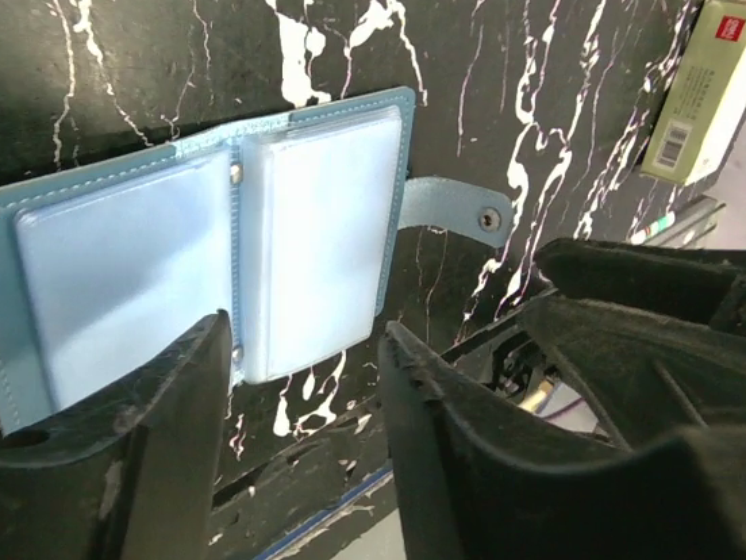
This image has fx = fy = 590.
Relative to my fingers, the pale green box located at (714,89) is on my right.
Along where the gripper points, the separation between its tips and the pale green box located at (714,89) is 22.5cm.
